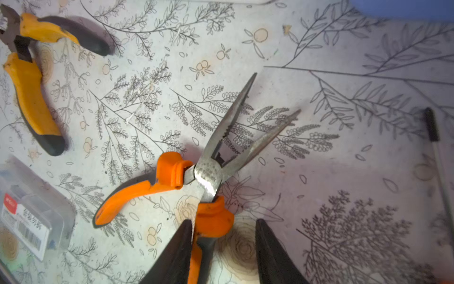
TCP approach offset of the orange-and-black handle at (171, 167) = 1.7 cm
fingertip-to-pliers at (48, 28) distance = 21.2 cm
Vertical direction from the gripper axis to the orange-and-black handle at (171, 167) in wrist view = Up
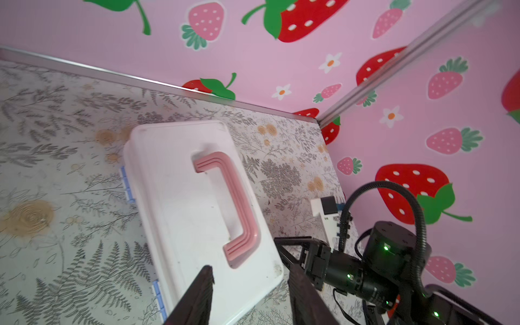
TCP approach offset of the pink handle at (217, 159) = 17.2 cm
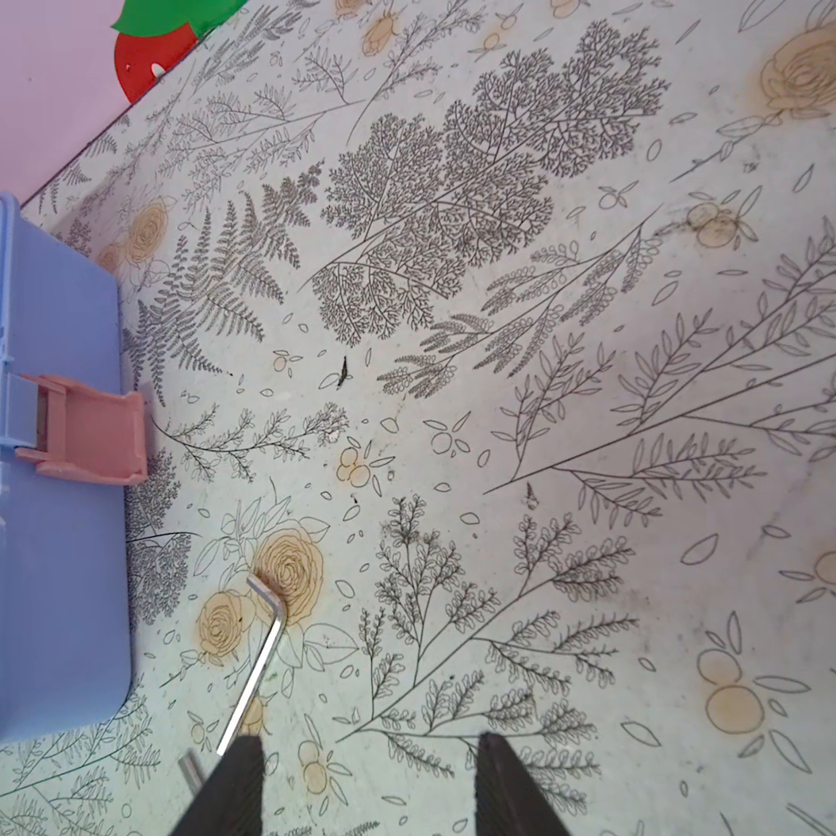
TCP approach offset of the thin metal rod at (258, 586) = 11.9 cm
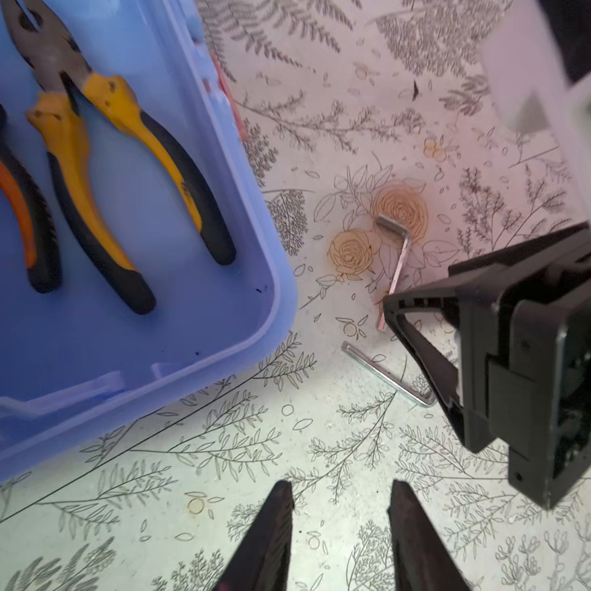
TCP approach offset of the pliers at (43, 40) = 14.1 cm
